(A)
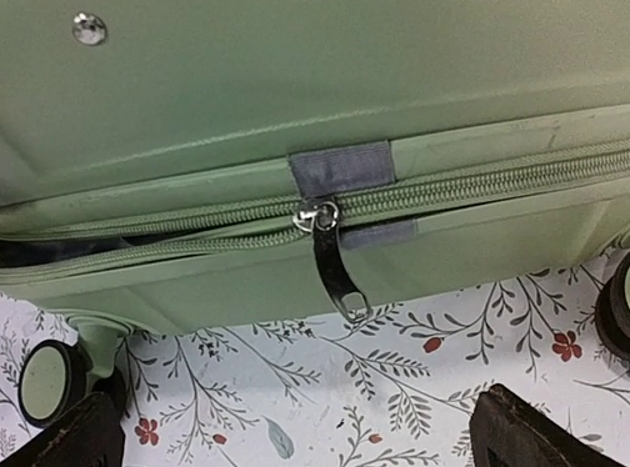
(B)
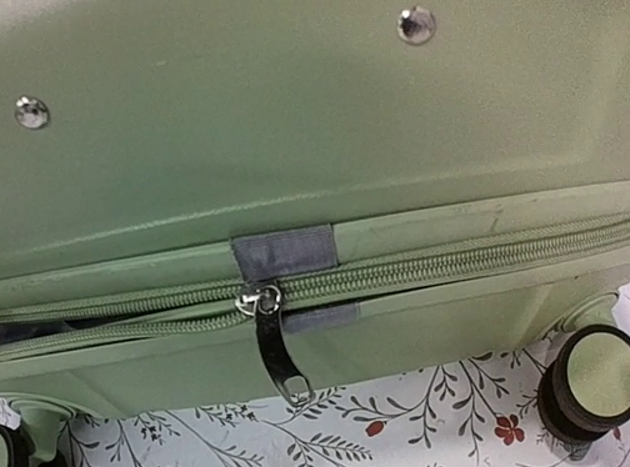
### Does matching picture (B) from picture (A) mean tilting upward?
yes

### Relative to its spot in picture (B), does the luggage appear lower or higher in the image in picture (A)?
higher

